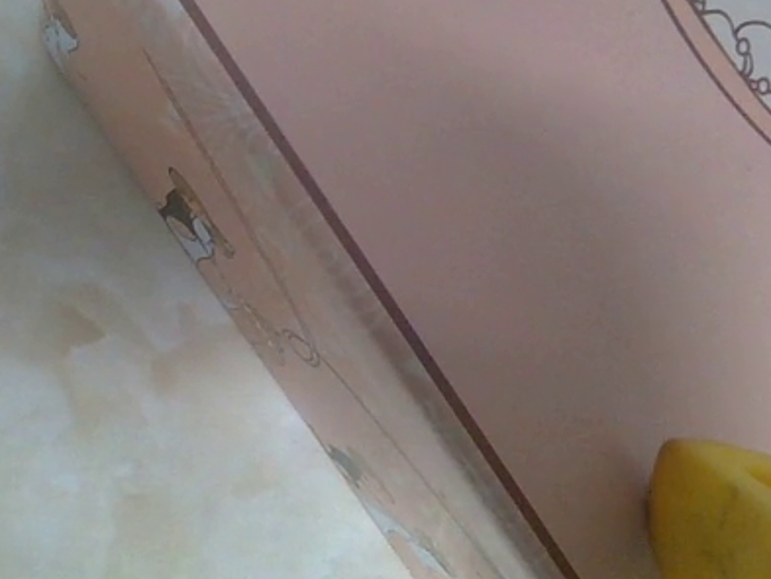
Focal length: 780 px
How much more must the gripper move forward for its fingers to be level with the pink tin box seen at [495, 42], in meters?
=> 0.025 meters.
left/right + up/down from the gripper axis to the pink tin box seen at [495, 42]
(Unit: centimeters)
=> 2.6 centimeters to the right, 4.7 centimeters up.
